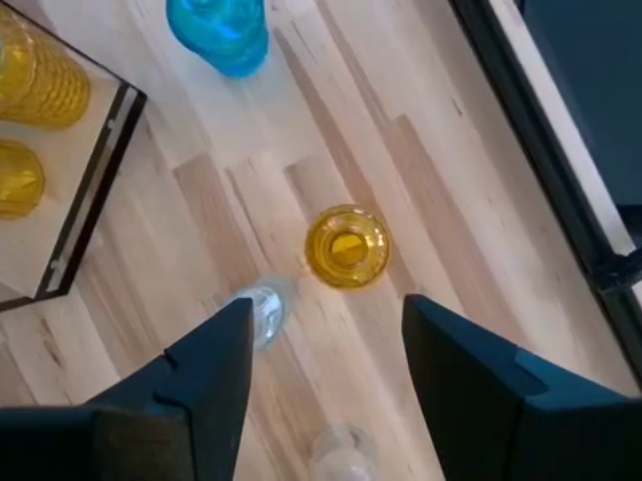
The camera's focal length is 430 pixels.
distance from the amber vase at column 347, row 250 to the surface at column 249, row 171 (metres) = 0.141
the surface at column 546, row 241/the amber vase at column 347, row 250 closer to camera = amber vase at column 347, row 250
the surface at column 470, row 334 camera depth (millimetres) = 84
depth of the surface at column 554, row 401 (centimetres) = 6.0
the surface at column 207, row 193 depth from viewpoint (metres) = 0.383
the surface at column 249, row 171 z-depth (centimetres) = 38.0
